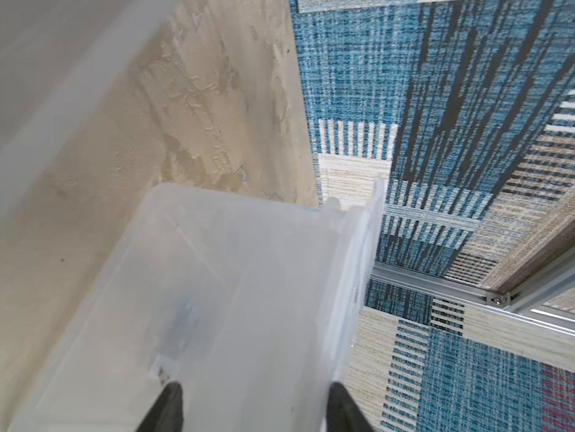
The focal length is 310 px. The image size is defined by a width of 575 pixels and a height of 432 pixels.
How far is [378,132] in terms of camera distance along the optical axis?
0.430 metres

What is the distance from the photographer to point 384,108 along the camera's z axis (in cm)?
39.6

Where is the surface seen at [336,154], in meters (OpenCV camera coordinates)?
(0.073, -0.089, 0.491)

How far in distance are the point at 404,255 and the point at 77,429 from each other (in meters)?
0.646

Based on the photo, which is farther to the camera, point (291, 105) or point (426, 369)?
point (426, 369)

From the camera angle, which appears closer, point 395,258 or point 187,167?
point 187,167

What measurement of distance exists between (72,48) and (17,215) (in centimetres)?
6.0

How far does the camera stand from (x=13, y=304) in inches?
3.98

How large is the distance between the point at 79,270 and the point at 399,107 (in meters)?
0.373

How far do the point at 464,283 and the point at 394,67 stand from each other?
51.1cm

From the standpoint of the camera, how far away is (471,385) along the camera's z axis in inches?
24.55

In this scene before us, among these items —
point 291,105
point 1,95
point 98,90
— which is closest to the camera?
point 1,95

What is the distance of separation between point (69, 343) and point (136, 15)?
137mm

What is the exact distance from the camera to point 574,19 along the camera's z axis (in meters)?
0.274

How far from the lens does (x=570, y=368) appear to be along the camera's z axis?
2.006 feet

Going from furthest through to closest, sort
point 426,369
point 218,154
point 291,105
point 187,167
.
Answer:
point 426,369 > point 291,105 > point 218,154 > point 187,167

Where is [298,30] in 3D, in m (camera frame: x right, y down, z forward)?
(0.011, -0.188, 0.340)

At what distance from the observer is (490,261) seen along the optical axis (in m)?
0.594

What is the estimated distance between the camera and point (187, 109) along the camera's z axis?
173mm

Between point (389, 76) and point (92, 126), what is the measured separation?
32.7 centimetres

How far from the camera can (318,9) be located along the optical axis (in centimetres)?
31.9

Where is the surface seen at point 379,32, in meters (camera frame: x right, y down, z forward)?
(0.090, -0.172, 0.323)
